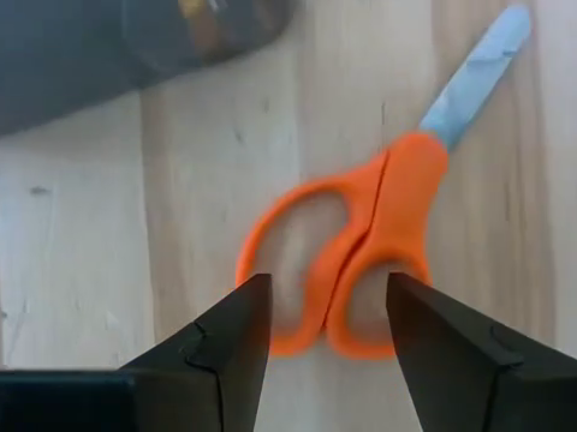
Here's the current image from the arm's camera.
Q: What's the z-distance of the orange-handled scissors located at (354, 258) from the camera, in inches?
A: 4.4 in
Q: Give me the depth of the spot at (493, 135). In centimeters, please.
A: 11.9 cm
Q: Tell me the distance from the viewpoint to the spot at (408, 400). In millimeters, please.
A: 119 mm
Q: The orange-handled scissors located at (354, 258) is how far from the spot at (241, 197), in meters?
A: 0.038 m
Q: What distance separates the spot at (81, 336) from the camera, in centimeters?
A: 11.5 cm
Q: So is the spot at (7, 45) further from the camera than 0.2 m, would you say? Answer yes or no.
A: no
